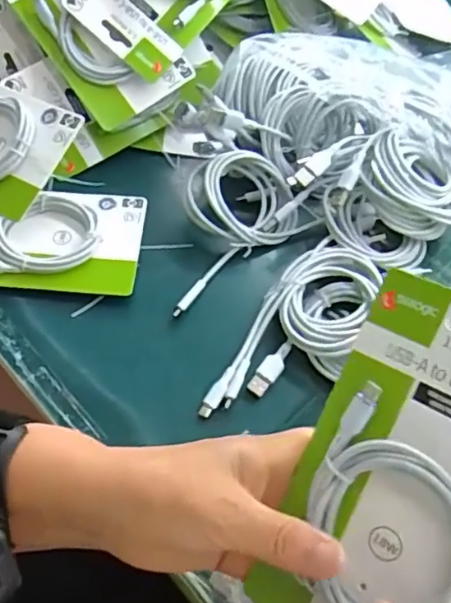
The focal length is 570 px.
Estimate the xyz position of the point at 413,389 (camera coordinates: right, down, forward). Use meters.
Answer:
(0.087, 0.041, 0.271)

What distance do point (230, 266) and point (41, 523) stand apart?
0.25m

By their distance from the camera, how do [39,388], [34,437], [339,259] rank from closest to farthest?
[34,437]
[39,388]
[339,259]

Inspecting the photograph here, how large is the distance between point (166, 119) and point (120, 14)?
0.09 m

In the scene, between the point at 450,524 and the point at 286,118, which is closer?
the point at 450,524

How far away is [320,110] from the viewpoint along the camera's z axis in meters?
0.47

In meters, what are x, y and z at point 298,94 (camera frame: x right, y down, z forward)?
(0.061, -0.175, 0.482)

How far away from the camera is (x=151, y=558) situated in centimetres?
27.6

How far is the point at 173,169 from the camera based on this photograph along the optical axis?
0.52 metres

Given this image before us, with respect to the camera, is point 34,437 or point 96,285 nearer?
point 34,437

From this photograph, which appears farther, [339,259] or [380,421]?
[339,259]

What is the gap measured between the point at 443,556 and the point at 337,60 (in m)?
0.38

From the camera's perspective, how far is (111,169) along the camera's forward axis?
0.50m

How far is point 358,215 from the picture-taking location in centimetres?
48.3

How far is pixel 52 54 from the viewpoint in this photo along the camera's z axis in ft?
1.57

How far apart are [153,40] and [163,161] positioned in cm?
10.2

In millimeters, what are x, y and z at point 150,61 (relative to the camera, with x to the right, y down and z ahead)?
(-64, -205, 482)

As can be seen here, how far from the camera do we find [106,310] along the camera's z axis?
0.43 m

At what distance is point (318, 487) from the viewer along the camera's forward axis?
276mm

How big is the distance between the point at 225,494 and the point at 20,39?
1.483 feet

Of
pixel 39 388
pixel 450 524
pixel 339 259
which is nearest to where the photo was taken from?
pixel 450 524

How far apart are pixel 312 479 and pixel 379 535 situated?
0.124ft

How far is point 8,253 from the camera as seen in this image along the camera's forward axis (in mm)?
433
